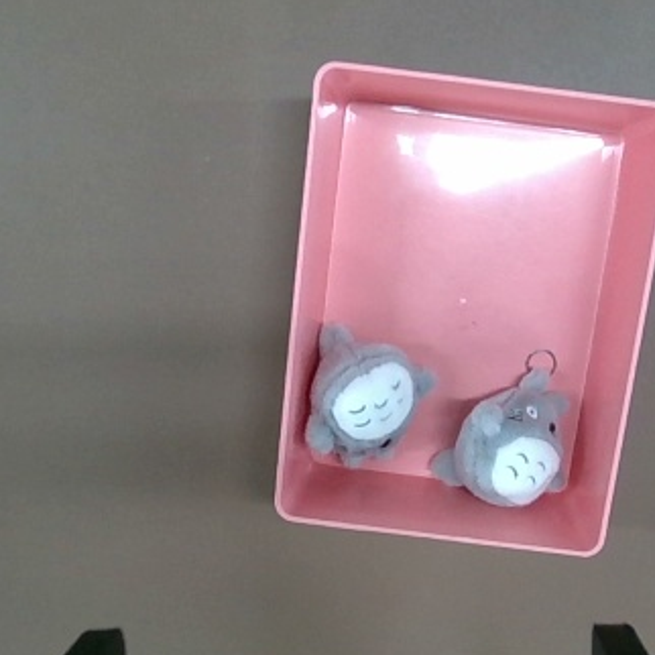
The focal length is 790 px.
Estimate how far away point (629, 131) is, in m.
0.572
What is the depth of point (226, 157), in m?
0.619
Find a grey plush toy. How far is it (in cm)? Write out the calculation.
Pixel: (369, 389)
Opposite edges: (313, 383), (409, 422)
Apparent size = √((409 - 313)² + (422 - 383)²) = 104 px
Physical size ≈ 8.0 cm
Distance from the camera = focal length × physical size / apparent size = 790 × 8.0 / 104 = 60.8 cm
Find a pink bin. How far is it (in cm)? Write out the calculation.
Pixel: (481, 216)
Opposite edges: (444, 538), (499, 83)
Apparent size = √((499 - 444)² + (538 - 83)²) = 458 px
Physical size ≈ 32.8 cm
Distance from the camera = focal length × physical size / apparent size = 790 × 32.8 / 458 = 56.6 cm
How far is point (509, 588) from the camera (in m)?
0.691
